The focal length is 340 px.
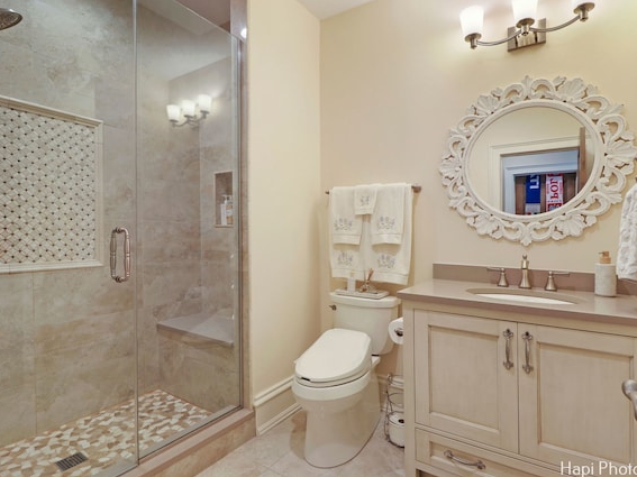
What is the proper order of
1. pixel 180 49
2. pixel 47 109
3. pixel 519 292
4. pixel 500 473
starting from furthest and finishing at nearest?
pixel 180 49
pixel 47 109
pixel 519 292
pixel 500 473

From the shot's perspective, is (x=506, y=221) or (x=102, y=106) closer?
(x=506, y=221)

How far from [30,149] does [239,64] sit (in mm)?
1239

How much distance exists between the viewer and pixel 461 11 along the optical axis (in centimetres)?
192

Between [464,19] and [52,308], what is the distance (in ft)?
9.14

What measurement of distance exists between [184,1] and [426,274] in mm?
2346

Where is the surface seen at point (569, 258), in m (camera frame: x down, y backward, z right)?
(0.10, -1.65, 1.24)

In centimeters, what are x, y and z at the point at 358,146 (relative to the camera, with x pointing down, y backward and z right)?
(-62, -231, 28)

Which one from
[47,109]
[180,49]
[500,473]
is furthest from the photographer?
[180,49]

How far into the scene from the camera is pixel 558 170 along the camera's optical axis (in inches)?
65.9

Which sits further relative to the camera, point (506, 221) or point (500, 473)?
point (506, 221)

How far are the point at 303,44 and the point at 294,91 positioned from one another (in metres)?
0.36

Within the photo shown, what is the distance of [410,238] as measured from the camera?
2032mm

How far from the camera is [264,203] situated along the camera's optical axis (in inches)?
81.8

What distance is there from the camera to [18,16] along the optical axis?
148cm

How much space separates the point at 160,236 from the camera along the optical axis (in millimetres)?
2397

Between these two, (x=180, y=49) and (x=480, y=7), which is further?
(x=180, y=49)

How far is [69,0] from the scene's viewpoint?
2.09 metres

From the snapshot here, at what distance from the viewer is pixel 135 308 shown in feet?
7.33

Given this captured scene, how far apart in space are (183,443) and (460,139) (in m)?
2.12

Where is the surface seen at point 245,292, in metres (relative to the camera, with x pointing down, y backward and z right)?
(0.31, -2.00, -0.42)

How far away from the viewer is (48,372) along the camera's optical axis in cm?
201

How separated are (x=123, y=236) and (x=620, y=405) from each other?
2505 millimetres
